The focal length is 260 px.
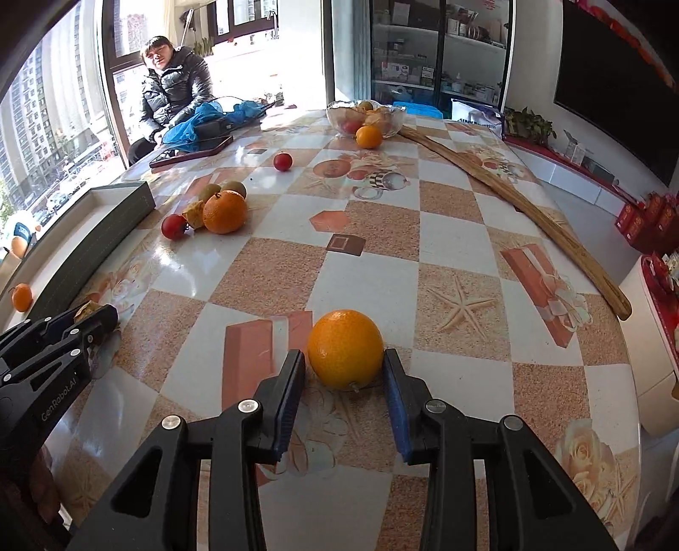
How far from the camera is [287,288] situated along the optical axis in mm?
161

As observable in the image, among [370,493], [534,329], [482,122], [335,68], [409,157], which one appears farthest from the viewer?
[482,122]

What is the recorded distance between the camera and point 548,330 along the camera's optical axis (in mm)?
133

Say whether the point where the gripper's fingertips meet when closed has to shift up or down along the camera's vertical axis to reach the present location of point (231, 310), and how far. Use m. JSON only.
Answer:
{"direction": "up", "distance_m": 0.024}

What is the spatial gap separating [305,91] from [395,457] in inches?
61.51

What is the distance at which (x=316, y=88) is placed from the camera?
3.836 ft

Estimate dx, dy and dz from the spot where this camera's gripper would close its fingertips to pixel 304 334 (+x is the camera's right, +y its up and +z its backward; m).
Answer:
(-0.022, 0.012, -0.010)

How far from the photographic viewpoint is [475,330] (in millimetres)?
138

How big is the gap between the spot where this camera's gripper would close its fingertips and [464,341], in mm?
68

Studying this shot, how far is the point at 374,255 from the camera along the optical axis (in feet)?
0.585

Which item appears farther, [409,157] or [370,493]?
[409,157]

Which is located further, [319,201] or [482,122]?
[482,122]

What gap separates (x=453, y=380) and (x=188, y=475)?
12.2 cm

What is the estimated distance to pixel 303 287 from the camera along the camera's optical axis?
6.35 inches

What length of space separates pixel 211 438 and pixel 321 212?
0.188 m

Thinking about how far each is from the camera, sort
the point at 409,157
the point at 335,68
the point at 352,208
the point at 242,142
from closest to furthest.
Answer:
the point at 352,208 → the point at 409,157 → the point at 242,142 → the point at 335,68

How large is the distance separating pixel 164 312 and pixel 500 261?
0.806ft

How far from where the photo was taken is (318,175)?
0.848ft

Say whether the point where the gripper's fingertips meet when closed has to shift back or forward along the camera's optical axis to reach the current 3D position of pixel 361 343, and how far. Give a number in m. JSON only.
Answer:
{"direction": "back", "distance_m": 0.026}

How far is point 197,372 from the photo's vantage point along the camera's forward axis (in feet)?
0.401

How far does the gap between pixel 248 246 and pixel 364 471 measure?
0.540ft

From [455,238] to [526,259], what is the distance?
0.219ft

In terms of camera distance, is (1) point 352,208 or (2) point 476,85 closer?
(1) point 352,208

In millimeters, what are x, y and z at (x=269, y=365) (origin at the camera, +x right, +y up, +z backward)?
(-38, -39, -127)

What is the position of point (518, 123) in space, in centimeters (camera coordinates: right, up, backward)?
(132.7, 125.8, -133.9)

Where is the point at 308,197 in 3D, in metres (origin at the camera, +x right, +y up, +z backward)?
(-0.031, 0.085, -0.229)

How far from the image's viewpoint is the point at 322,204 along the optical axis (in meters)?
0.221
